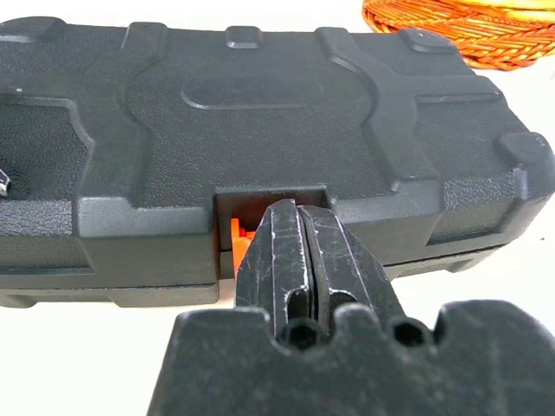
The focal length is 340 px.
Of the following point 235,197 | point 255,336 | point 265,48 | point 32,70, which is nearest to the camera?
point 255,336

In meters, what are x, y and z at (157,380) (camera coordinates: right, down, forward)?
(-0.015, 0.023, 0.045)

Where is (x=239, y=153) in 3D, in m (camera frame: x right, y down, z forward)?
(-0.012, -0.018, 0.120)

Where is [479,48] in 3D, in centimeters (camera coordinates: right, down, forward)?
(15.9, -12.1, 26.1)

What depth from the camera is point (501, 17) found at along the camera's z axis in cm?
24.2

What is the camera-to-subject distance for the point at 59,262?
0.371 ft

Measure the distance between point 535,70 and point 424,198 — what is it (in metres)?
0.270

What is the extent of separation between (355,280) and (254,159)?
66 millimetres

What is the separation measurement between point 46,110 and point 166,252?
71mm

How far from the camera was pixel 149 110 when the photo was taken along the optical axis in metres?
0.130

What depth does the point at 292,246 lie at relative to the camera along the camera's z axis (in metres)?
0.075

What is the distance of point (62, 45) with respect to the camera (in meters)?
0.152

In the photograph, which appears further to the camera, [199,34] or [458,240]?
[199,34]

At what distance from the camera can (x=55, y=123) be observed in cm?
12.1

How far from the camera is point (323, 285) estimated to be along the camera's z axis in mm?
65

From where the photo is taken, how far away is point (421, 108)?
0.149 meters

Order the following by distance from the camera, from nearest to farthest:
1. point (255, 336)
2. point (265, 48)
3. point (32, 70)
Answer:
1. point (255, 336)
2. point (32, 70)
3. point (265, 48)

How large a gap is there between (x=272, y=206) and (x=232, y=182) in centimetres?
1.7

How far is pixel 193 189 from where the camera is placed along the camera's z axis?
10.9 centimetres

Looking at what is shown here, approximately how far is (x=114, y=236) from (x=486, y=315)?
0.096 meters

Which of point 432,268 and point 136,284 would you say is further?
point 432,268

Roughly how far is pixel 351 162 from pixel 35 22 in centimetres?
15.5

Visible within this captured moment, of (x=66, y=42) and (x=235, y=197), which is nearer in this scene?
(x=235, y=197)
